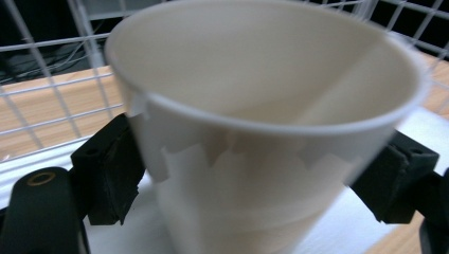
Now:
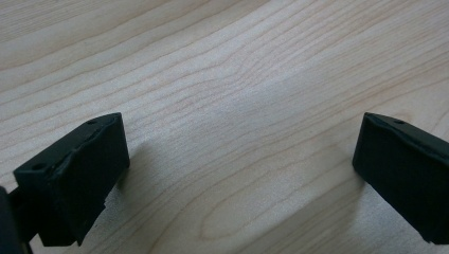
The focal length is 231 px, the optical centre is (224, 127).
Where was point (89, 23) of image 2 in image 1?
out of view
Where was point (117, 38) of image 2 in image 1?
out of view
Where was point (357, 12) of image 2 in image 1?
out of view
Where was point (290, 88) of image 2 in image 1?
out of view
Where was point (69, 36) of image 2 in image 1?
out of view
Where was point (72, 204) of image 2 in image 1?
on the gripper
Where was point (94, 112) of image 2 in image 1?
out of view
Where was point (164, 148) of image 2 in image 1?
out of view
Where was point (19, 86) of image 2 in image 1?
out of view
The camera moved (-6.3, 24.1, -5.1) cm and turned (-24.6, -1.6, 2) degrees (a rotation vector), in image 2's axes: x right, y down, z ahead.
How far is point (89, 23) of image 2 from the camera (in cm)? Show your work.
Match in image 1: out of view, so can't triangulate
Estimated depth: about 12.4 cm
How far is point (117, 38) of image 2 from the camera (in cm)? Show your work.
Match in image 1: out of view, so can't triangulate
Estimated depth: about 12.1 cm
